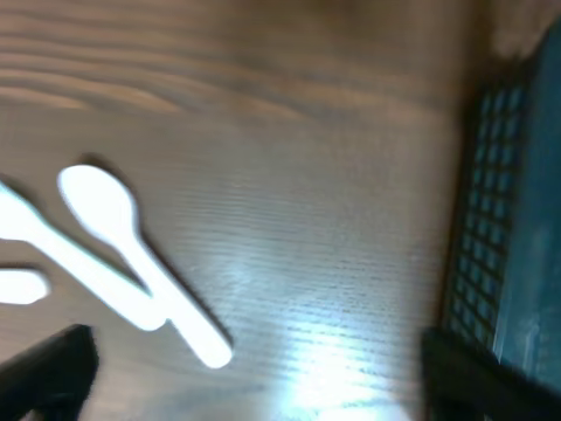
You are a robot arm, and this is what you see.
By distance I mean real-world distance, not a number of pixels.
[request] Now find how far the spot at pixel (375, 249) is from the spot at pixel (501, 202).
[reply] 9 cm
[request] Distance of the spot at pixel (229, 126) relative to the spot at pixel (133, 276)?
[reply] 12 cm
[request] Distance from the spot at pixel (337, 371) to the spot at pixel (552, 289)?
[reply] 14 cm
[request] Which has the lower depth value, the spot at pixel (213, 402) or the spot at pixel (501, 202)?
[reply] The spot at pixel (501, 202)
